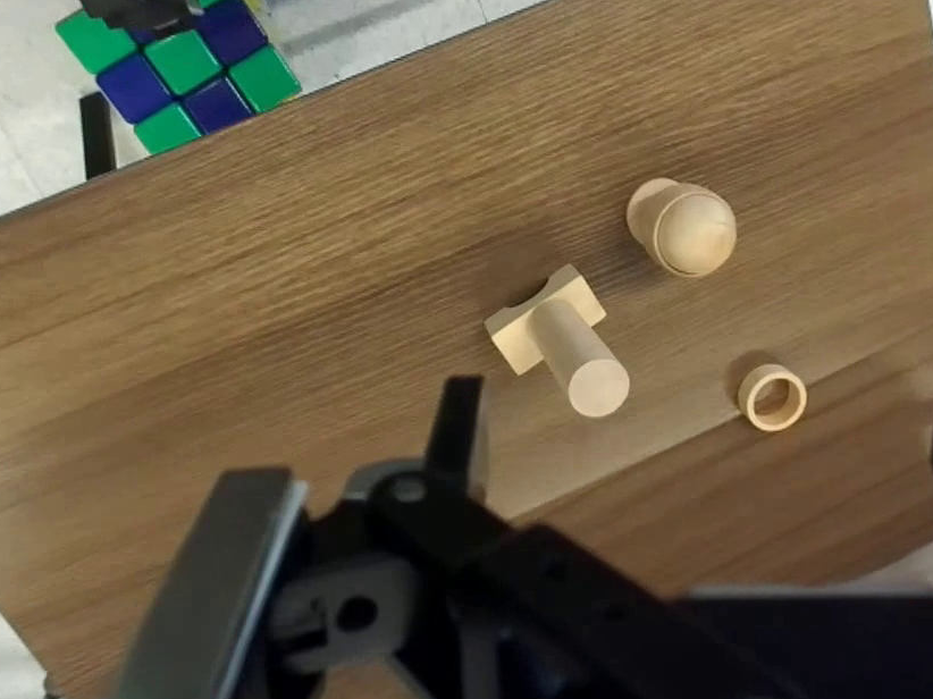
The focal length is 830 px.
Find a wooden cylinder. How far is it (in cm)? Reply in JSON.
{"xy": [590, 373], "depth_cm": 38.9}
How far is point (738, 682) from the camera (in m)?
0.074
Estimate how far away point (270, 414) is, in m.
0.478
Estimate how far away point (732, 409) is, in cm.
55.1
